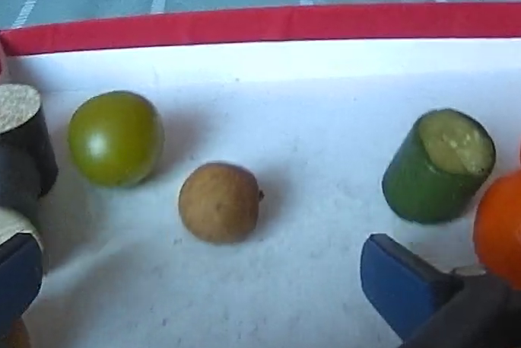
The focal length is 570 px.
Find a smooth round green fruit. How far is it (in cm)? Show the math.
Position in the image: (114, 138)
Edges: (68, 138), (163, 138)
Apparent span = 163 - 68 = 95 px
Actual span ~ 3.3 cm
Depth = focal length * actual span / apparent span = 570 * 3.3 / 95 = 19.8 cm
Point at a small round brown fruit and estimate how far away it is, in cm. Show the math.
Position in the image: (220, 196)
Edges: (210, 242), (228, 163)
Apparent span = sqrt((228 - 210)**2 + (242 - 163)**2) = 81 px
Actual span ~ 2.5 cm
Depth = focal length * actual span / apparent span = 570 * 2.5 / 81 = 17.6 cm
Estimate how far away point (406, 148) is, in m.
0.18
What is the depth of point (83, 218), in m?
0.19
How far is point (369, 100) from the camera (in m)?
0.24
